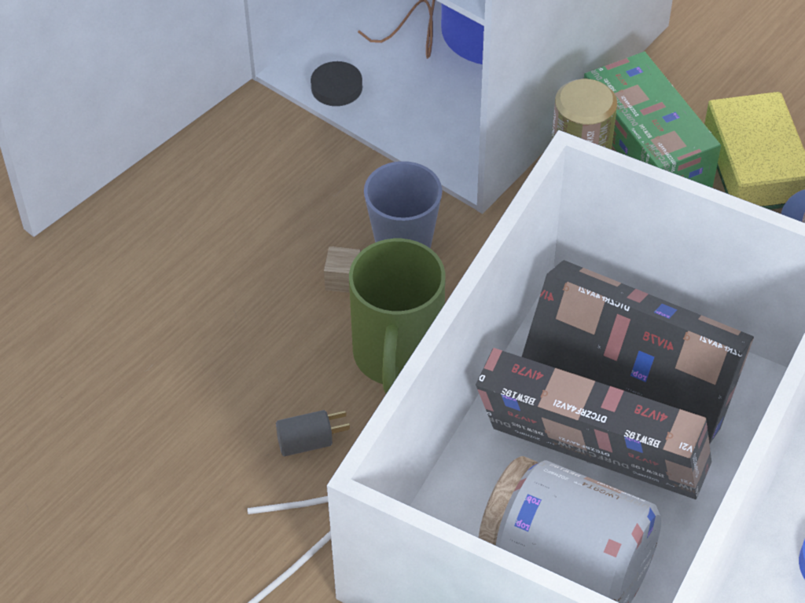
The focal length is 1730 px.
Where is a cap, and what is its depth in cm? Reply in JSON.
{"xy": [336, 83], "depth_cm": 165.4}
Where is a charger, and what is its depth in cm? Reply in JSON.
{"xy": [307, 432], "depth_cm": 140.1}
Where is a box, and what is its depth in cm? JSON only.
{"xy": [636, 343], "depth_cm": 139.5}
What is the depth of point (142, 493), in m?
1.402
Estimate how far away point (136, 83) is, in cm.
154.8
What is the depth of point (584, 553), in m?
1.243
